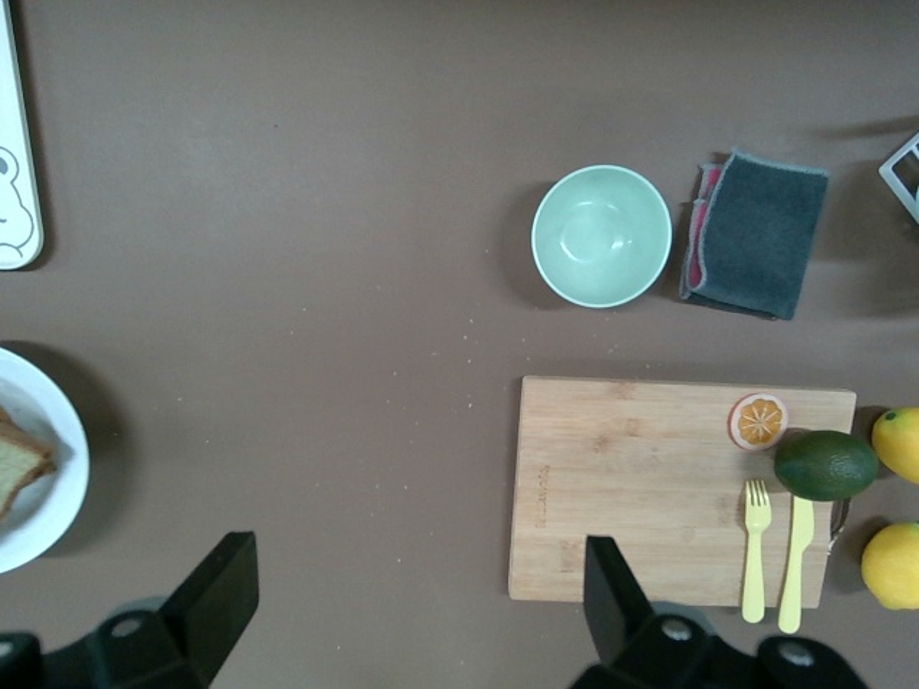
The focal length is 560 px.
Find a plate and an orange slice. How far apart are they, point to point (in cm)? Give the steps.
Plate: pixel (46, 508), depth ≈ 54.8 cm
Orange slice: pixel (757, 422), depth ≈ 53.8 cm
Difference in the image plane ≈ 70.6 cm
Depth difference = 54.8 - 53.8 = 1.0 cm
Distance = √(difference in the image plane² + depth difference²) = √(70.6² + 1.0²) = 70.6 cm
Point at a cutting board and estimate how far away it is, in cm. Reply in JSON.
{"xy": [633, 462], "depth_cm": 54.9}
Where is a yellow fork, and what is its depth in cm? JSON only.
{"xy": [757, 516], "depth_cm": 54.9}
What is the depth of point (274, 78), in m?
0.499
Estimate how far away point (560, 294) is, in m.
0.486
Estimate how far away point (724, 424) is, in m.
0.542
